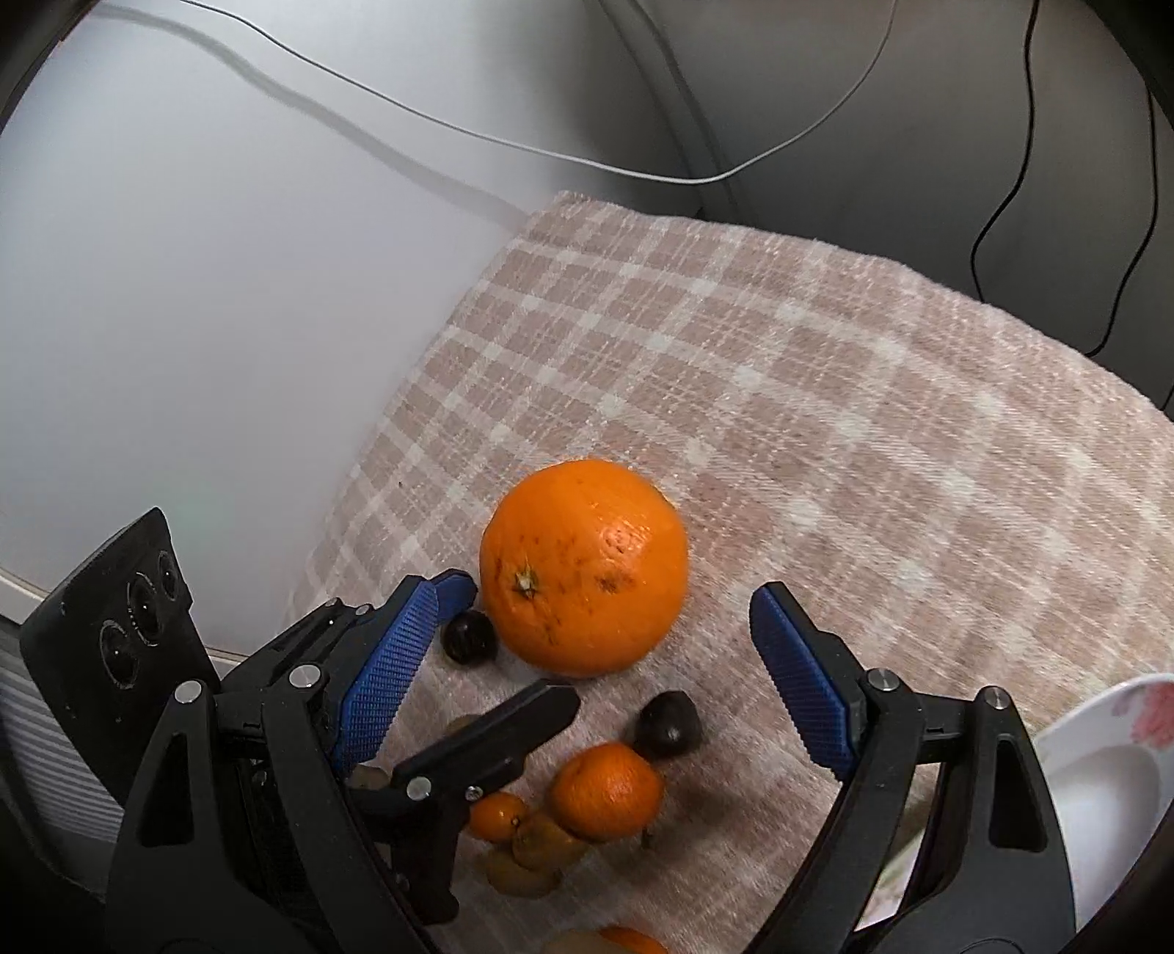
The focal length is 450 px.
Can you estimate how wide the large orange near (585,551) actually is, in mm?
about 66 mm
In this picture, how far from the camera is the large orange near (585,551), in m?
about 0.125 m
